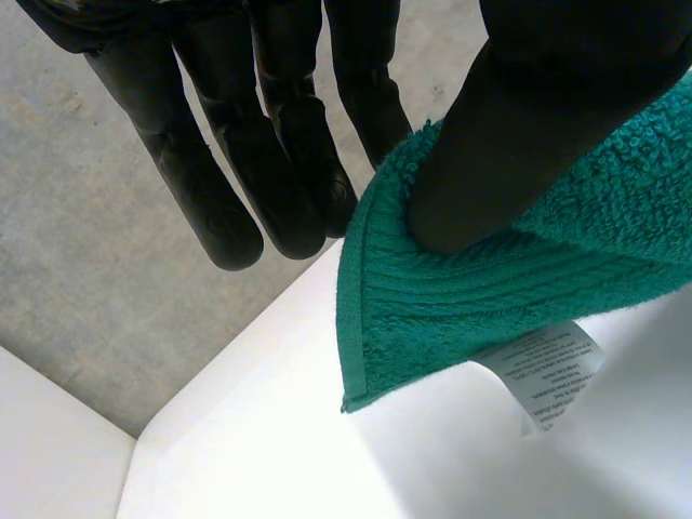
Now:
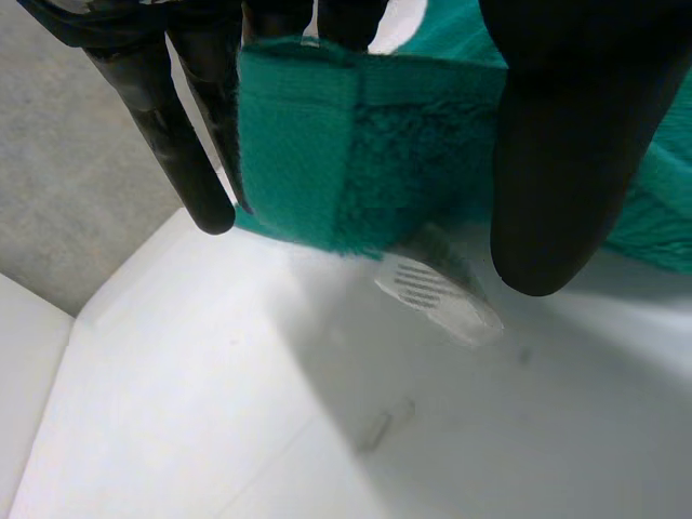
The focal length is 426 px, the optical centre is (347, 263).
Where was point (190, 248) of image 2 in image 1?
[240, 406]
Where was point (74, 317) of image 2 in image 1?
[135, 438]
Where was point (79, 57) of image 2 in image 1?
[160, 223]
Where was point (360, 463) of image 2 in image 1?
out of view
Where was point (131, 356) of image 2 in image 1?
out of view
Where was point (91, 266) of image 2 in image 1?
[153, 392]
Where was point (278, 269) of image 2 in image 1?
[310, 482]
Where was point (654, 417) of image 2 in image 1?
out of view
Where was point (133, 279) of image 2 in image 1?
[189, 418]
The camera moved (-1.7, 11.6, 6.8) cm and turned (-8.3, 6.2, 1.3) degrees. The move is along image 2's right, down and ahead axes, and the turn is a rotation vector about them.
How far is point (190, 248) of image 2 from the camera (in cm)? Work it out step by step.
Same point in image 1: (240, 406)
Lens distortion: small
Without the rotation = (240, 406) rotated by (8.3, -6.2, -1.3) degrees = (197, 346)
Disparity in y = 346 - 248 = 98 px
Pixels from centre = 346 - 263 = 83 px
Depth = (focal length * move down - pixels from centre * move ahead) / disparity = (426 * 11.6 - 83 * 6.8) / 98 = (4941.6 - 564.4) / 98 = 4377.2 / 98 = 44.7 cm
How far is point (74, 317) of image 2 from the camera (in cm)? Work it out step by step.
Same point in image 1: (135, 438)
Lens distortion: small
Without the rotation = (135, 438) rotated by (8.3, -6.2, -1.3) degrees = (90, 383)
Disparity in y = 383 - 317 = 66 px
Pixels from centre = 383 - 263 = 120 px
Depth = (focal length * move down - pixels from centre * move ahead) / disparity = (426 * 11.6 - 120 * 6.8) / 66 = (4941.6 - 816) / 66 = 4125.6 / 66 = 62.5 cm
